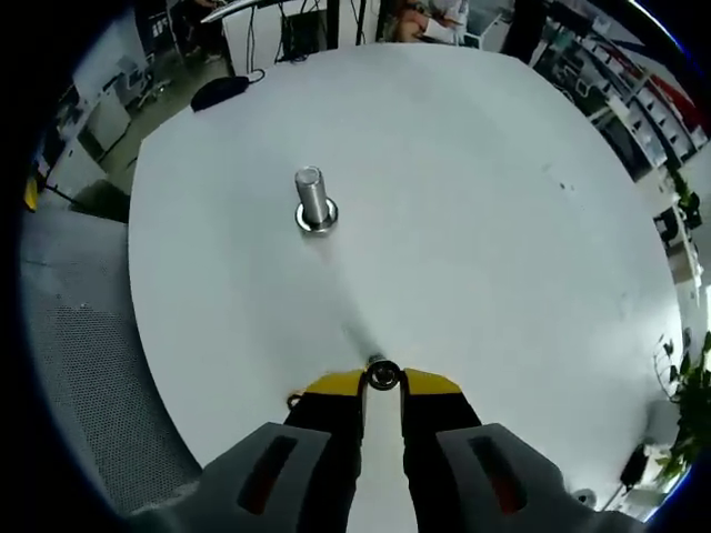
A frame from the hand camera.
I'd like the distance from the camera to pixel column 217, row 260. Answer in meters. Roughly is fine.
0.18 m
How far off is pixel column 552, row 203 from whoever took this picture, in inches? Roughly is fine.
10 in
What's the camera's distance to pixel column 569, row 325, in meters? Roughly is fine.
0.20 m
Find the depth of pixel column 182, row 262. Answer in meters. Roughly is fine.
0.18 m
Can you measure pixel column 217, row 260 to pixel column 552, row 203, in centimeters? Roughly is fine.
41 cm
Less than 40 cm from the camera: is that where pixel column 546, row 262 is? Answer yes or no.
yes
